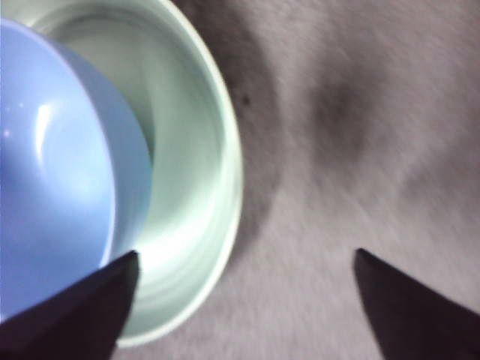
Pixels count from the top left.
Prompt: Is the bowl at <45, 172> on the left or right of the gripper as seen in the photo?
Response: left

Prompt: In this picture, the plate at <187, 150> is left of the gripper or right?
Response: left

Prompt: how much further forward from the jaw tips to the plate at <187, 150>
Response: roughly 7.3 centimeters

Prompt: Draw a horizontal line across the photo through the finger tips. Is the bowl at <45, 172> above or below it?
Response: above

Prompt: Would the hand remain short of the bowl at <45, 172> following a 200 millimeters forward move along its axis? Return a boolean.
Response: false

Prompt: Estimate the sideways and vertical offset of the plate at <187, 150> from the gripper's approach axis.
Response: left 3.2 centimeters, up 2.0 centimeters

